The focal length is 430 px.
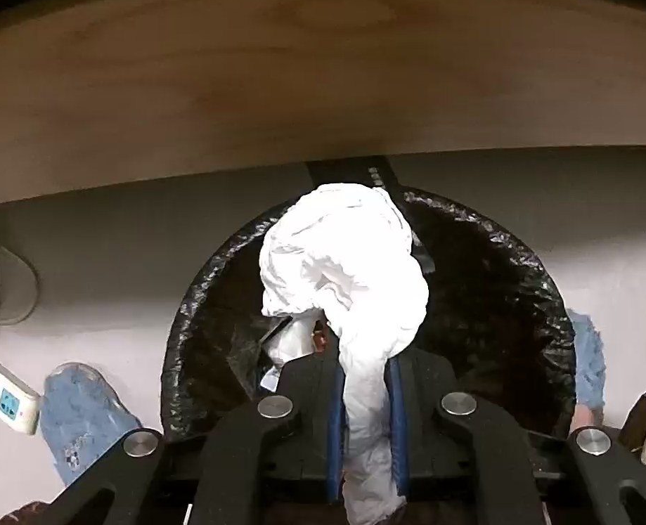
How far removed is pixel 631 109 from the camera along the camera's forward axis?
0.850 ft

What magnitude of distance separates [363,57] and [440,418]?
0.579 feet

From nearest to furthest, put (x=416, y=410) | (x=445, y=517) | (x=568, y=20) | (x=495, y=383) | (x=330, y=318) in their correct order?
(x=416, y=410) → (x=330, y=318) → (x=568, y=20) → (x=445, y=517) → (x=495, y=383)

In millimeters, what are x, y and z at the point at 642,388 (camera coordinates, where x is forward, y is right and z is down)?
(529, 496, 215)

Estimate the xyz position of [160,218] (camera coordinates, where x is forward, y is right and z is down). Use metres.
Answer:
(0.546, -0.217, -0.054)

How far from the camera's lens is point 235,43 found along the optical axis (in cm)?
17.4

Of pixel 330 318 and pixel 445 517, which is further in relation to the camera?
pixel 445 517

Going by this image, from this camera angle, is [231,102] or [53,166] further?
[53,166]

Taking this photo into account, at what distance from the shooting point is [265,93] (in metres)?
0.215

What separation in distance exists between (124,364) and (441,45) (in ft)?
1.655

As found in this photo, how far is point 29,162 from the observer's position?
235 millimetres

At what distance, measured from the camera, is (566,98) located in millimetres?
243

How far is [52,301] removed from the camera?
1.681 feet

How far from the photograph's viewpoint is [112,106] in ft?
0.660

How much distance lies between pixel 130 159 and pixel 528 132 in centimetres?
28.4

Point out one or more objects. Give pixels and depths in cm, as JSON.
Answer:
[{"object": "crumpled white tissue wad", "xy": [347, 267], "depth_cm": 10.8}, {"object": "black-lined trash bin", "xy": [537, 309], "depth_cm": 28.0}]

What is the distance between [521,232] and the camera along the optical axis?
569mm
